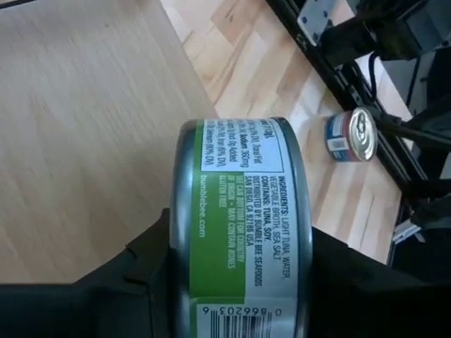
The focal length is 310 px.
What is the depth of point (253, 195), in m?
0.076
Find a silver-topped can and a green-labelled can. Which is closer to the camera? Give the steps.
Silver-topped can: pixel (351, 137), depth ~ 45.9 cm
Green-labelled can: pixel (241, 223), depth ~ 7.4 cm
Compare the depths: 7.4 < 45.9
Closer: green-labelled can
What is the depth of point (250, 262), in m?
0.072
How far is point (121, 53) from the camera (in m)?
0.139
